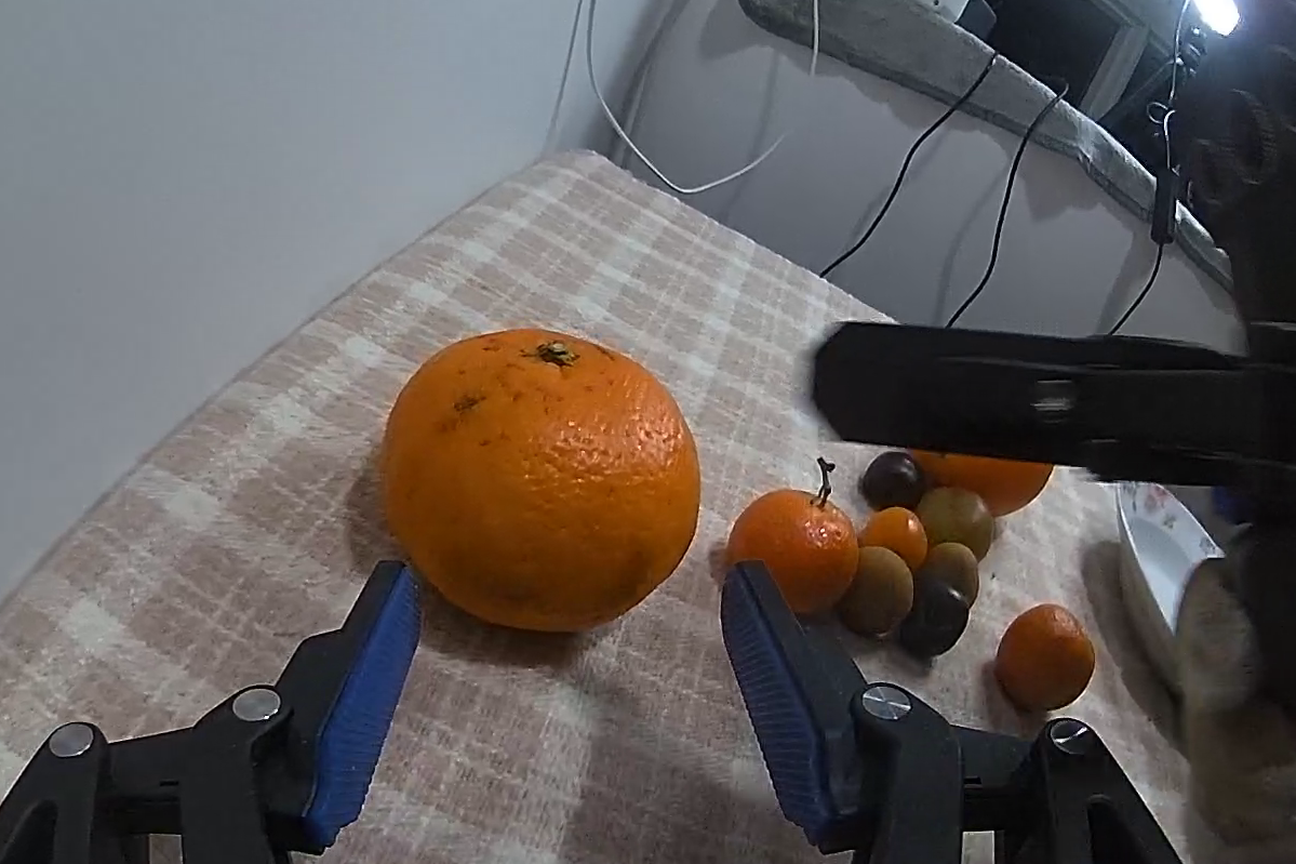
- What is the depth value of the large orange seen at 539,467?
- about 124 millimetres
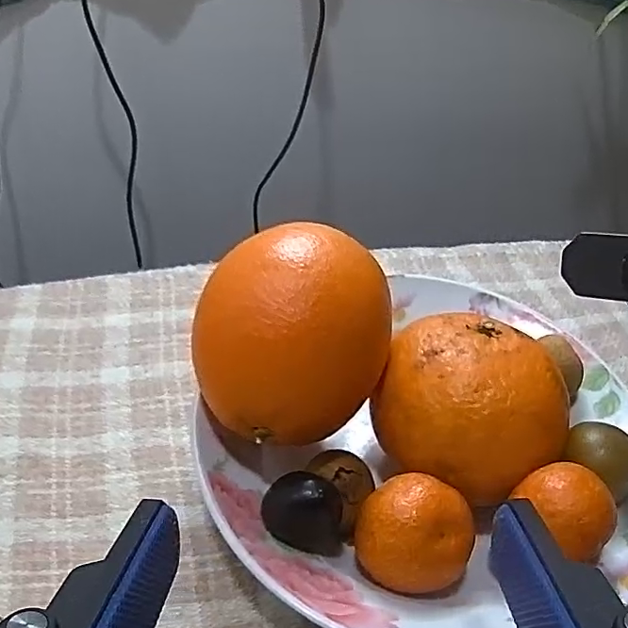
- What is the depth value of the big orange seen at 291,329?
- about 167 millimetres
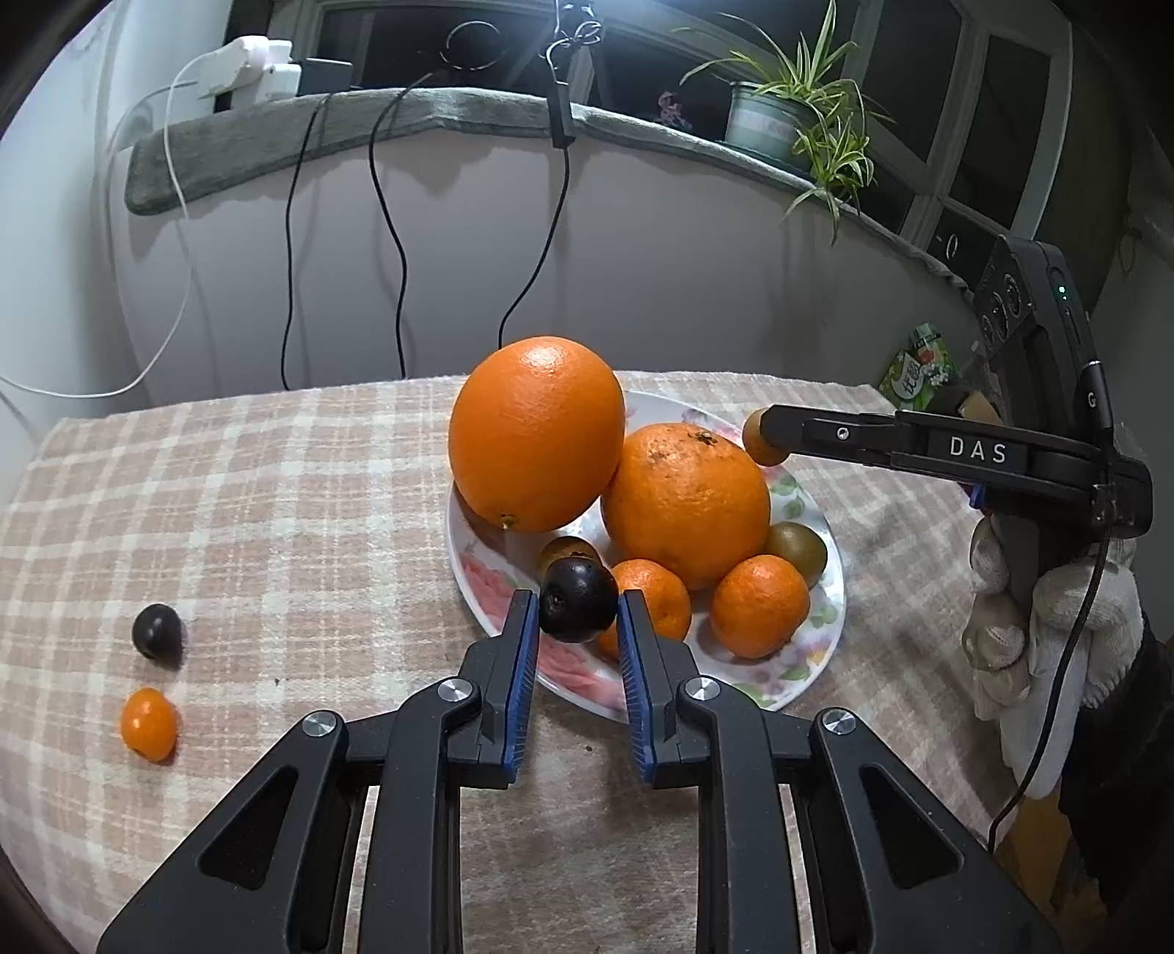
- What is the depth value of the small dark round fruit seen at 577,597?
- about 117 millimetres
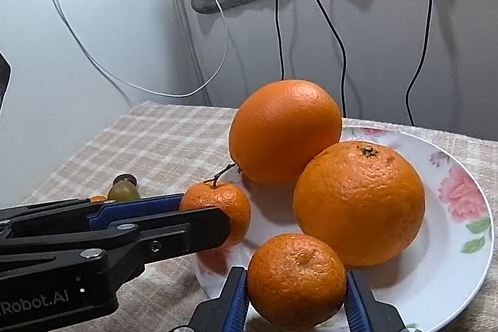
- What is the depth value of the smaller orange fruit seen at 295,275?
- about 105 millimetres
